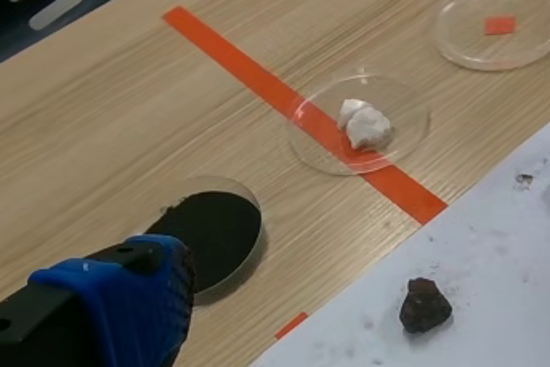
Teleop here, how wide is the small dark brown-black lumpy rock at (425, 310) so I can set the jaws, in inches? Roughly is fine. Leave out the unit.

1

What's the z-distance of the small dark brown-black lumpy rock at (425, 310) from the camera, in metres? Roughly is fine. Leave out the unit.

0.31

